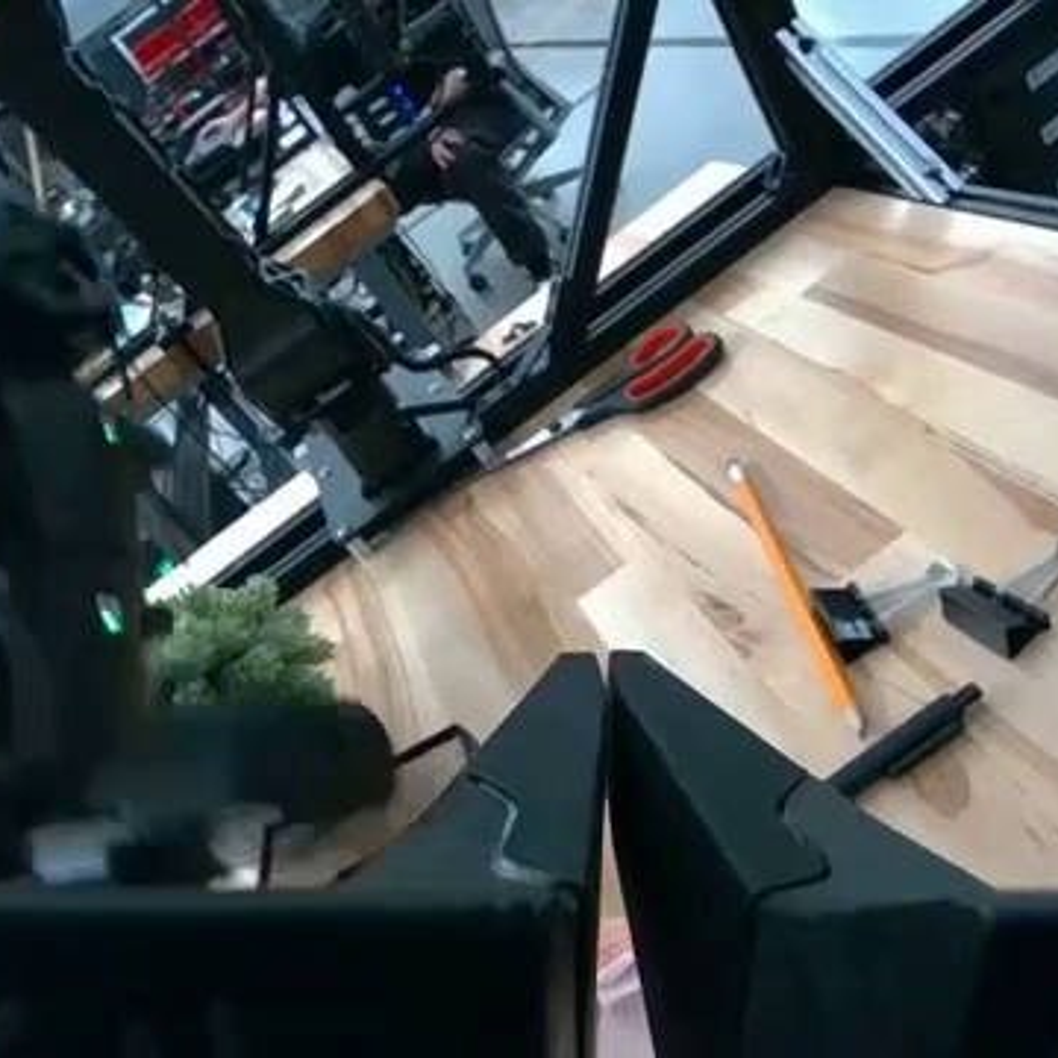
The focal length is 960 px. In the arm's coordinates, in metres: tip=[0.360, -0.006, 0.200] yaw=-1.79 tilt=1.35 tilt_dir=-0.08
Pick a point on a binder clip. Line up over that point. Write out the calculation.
Binder clip: pixel (856, 612)
Where the gripper would land: below the picture
Gap right in the picture ≈ 0.011 m
Gap up in the picture ≈ 0.217 m
Picture right, in the arm's axes = (cos(yaw), sin(yaw)) = (cos(-1.79), sin(-1.79)) = (-0.217, -0.976)
Picture up, in the arm's axes = (-sin(yaw), cos(yaw)) = (0.976, -0.217)
Move = gap right * picture right + gap up * picture up = 0.011 * (-0.217, -0.976) + 0.217 * (0.976, -0.217) = (0.209, -0.058) m
Goal = tip + move = (0.360, -0.006) + (0.209, -0.058) = (0.569, -0.064) m
Distance to move = sqrt(0.209^2 + (-0.058)^2) = 0.217 m
Lined up already (within 0.02 m)? 0.217 >= 0.02, so no
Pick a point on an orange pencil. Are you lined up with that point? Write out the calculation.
Orange pencil: pixel (797, 598)
Where the gripper would land: below the picture
Gap right in the picture ≈ -0.008 m
Gap up in the picture ≈ 0.239 m
Picture right, in the arm's axes = (cos(yaw), sin(yaw)) = (cos(-1.79), sin(-1.79)) = (-0.217, -0.976)
Picture up, in the arm's axes = (-sin(yaw), cos(yaw)) = (0.976, -0.217)
Move = gap right * picture right + gap up * picture up = -0.008 * (-0.217, -0.976) + 0.239 * (0.976, -0.217) = (0.235, -0.044) m
Goal = tip + move = (0.360, -0.006) + (0.235, -0.044) = (0.595, -0.050) m
Distance to move = sqrt(0.235^2 + (-0.044)^2) = 0.239 m
Lined up (within 0.02 m)? 0.239 >= 0.02, so no
